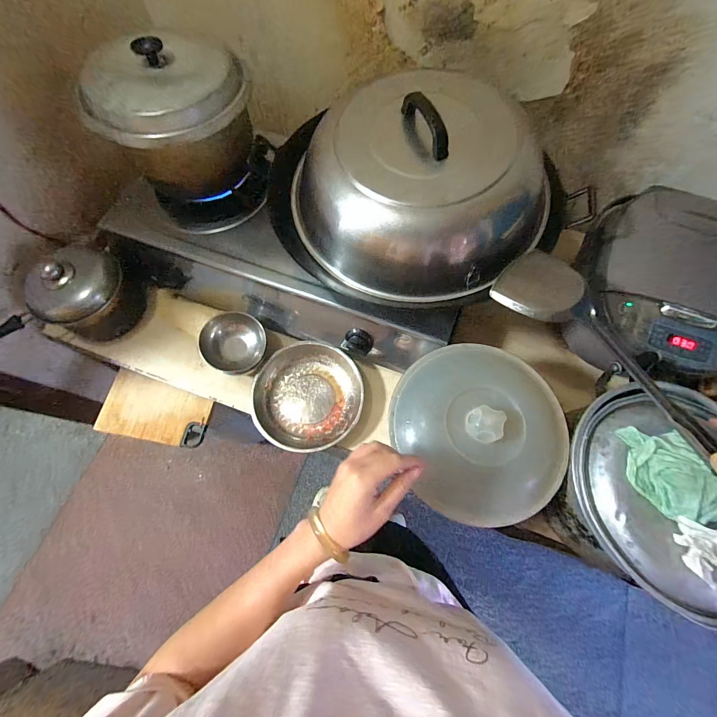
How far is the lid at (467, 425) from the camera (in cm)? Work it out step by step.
Edge pixels: (476, 343), (476, 527)
Physical size ≈ 24.9 cm
Size in the image = 527 - 343 = 184 px
Focal length ≈ 330 px
Depth = focal length × physical size / size in the image = 330 × 24.9 / 184 = 44.7 cm
